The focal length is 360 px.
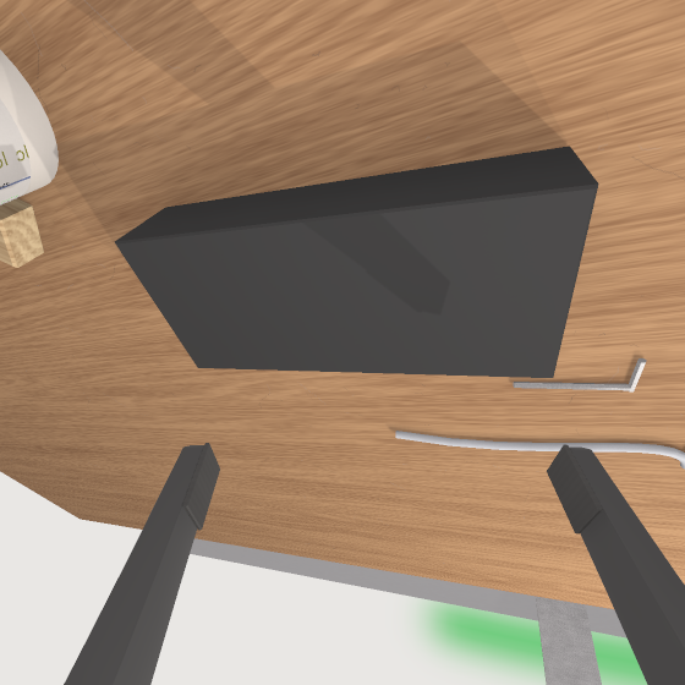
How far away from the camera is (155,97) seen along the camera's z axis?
137mm

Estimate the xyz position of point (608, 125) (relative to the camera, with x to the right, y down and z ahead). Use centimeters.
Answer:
(8.2, -6.7, 11.0)

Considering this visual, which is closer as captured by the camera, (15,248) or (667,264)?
(667,264)

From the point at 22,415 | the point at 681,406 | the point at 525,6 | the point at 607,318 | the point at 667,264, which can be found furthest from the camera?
the point at 22,415

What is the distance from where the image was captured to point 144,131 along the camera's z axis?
147mm

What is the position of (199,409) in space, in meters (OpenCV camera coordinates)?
(-0.116, 0.054, 0.291)

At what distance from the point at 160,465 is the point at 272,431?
0.194 meters

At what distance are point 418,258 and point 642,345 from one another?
0.390 feet

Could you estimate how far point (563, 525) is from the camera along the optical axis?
276mm

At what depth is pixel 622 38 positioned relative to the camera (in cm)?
9.7

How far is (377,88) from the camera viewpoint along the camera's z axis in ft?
0.387

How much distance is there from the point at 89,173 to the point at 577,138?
200 millimetres

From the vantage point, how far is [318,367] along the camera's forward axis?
16.4 centimetres

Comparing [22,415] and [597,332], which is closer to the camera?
[597,332]

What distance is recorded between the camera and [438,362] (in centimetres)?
14.4

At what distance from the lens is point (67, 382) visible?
0.315 metres

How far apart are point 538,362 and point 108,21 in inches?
7.64
